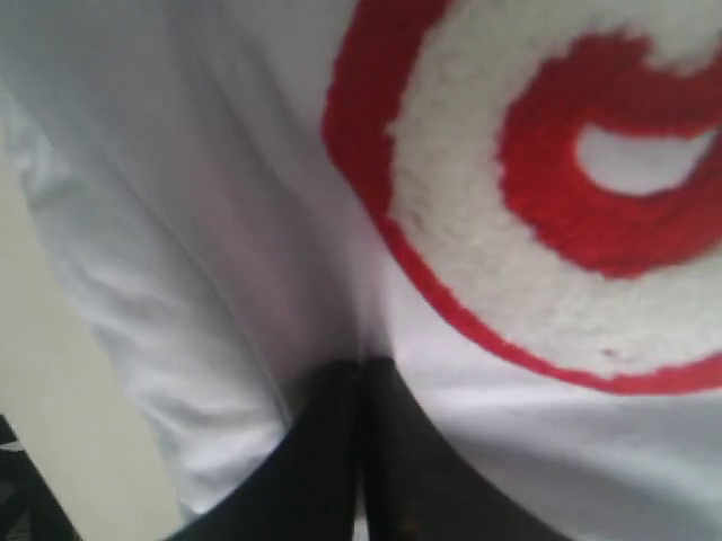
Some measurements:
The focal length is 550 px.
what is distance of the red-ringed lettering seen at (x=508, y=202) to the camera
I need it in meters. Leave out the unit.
0.106
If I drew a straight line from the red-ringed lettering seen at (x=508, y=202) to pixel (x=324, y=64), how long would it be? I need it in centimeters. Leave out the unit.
4.4
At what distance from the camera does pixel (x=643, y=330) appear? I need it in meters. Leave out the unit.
0.107
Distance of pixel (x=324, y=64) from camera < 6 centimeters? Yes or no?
No
